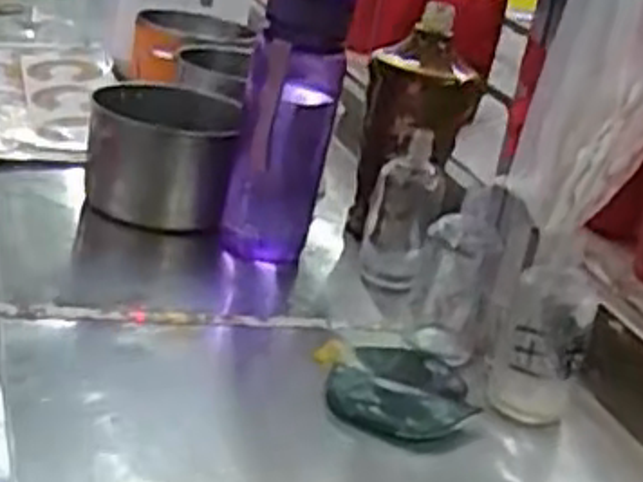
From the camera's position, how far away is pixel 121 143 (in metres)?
0.812

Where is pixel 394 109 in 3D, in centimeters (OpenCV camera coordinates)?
(5.9, -10.6, 86.4)

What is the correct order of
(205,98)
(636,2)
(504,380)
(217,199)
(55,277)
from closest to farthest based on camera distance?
1. (636,2)
2. (504,380)
3. (55,277)
4. (217,199)
5. (205,98)

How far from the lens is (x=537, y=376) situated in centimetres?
67.7

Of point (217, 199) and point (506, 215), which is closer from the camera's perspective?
point (506, 215)

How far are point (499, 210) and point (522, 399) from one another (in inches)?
4.95

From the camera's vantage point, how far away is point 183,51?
3.439 ft

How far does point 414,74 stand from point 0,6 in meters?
0.781

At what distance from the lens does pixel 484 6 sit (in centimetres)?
123.1

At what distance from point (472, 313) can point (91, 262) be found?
27.5cm

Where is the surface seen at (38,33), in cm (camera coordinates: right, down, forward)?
(-37.2, -27.3, 139.3)

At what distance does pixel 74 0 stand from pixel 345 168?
1.946ft

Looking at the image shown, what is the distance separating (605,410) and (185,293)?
1.019ft

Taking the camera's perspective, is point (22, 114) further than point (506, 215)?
Yes

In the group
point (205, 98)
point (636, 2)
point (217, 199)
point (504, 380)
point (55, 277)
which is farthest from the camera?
point (205, 98)

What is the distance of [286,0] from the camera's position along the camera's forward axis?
2.525 ft

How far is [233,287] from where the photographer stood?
2.612 ft

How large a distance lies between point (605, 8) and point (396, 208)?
1.044ft

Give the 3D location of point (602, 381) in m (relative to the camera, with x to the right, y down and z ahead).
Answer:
(0.202, 0.102, 0.771)

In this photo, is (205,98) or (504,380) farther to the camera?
(205,98)

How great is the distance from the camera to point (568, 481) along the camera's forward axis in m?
0.648

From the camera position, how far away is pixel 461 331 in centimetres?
74.7

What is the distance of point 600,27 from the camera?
1.991 ft
